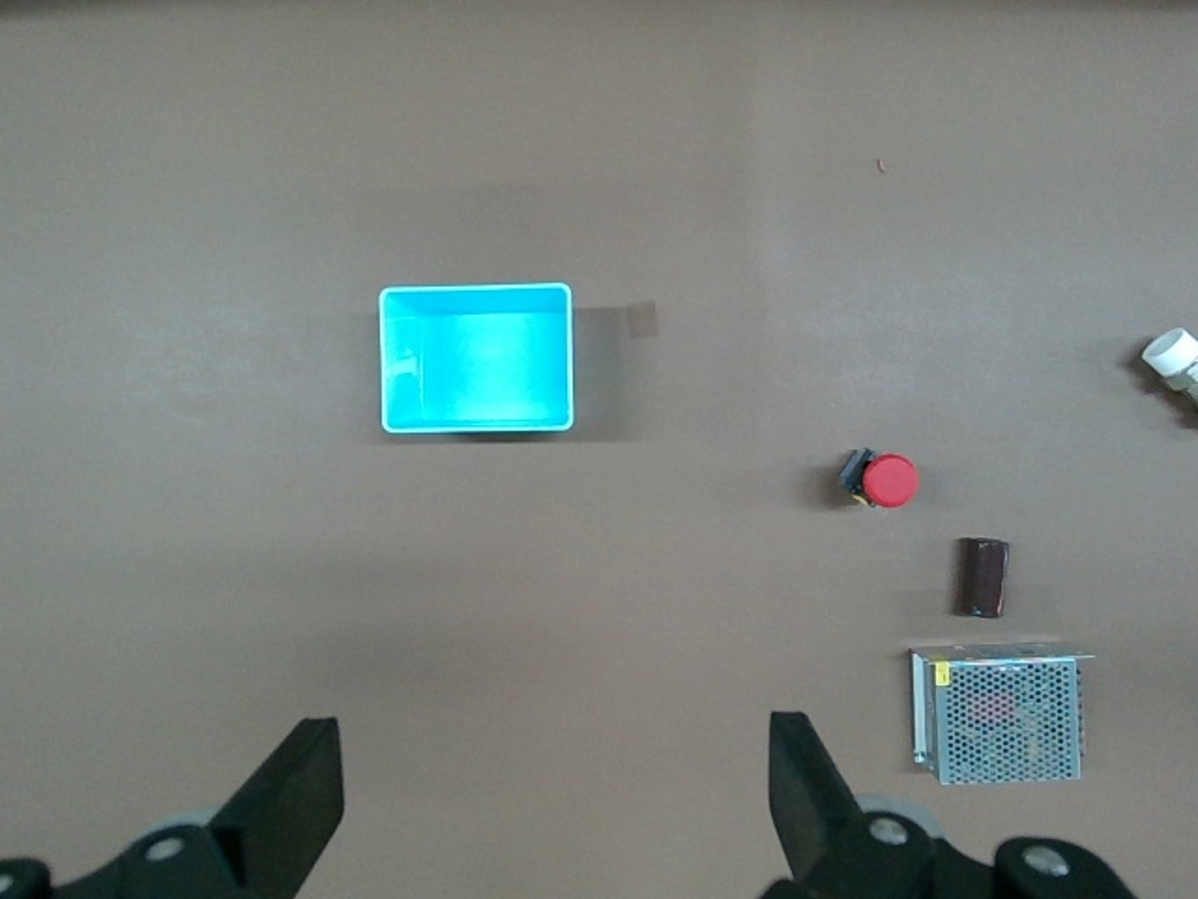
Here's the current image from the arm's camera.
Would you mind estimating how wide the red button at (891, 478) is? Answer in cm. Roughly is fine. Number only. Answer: 4
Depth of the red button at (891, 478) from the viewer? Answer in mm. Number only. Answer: 531
